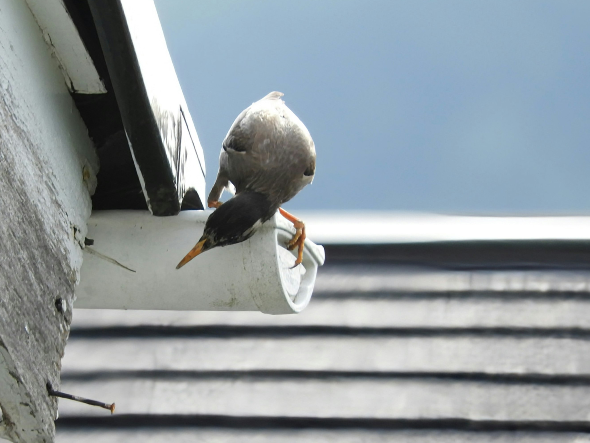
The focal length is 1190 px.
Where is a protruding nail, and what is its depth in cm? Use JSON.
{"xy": [80, 399], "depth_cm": 114.8}
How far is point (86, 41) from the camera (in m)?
1.23
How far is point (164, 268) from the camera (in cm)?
136.6
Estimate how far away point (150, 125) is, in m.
1.22
